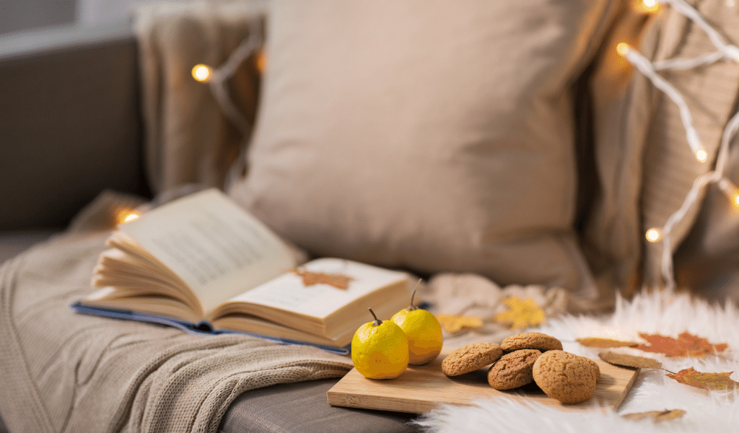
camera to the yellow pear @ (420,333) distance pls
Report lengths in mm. The yellow pear @ (420,333) sits about 722 mm away.
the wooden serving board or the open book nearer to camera I'd say the wooden serving board.
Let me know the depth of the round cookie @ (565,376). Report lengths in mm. Approximately 659 mm.
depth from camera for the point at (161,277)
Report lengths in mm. Depth: 852 mm.
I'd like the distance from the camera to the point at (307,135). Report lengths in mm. Its depth is about 1050 mm.
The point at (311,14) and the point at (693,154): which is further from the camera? The point at (311,14) is more distant.
